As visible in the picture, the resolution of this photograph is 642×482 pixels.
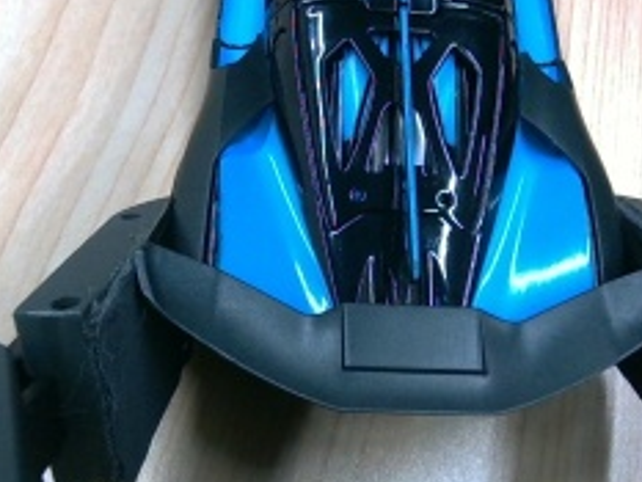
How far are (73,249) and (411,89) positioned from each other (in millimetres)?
69

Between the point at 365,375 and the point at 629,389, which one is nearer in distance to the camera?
the point at 365,375

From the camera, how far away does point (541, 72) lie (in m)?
0.089

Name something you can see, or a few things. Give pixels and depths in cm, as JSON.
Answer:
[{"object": "toy car", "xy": [398, 130], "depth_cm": 8.2}]

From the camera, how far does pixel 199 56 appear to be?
136 millimetres

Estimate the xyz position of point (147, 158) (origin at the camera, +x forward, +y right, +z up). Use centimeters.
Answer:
(12.3, -3.5, 1.7)

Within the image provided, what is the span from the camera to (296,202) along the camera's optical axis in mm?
81

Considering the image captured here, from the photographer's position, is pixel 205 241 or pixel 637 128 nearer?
pixel 205 241

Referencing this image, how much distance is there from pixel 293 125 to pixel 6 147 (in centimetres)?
7.1

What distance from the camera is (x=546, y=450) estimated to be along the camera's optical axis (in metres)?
0.097

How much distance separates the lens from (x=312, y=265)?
0.077 metres

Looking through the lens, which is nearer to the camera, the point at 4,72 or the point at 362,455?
the point at 362,455

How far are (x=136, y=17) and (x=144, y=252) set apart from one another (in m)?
0.085

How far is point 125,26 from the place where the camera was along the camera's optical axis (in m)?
0.139

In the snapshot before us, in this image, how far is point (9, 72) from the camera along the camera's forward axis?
0.132m

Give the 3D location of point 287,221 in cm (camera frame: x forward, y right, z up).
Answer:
(8.0, -0.4, 0.2)

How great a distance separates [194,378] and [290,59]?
53 millimetres

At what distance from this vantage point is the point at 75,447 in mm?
69
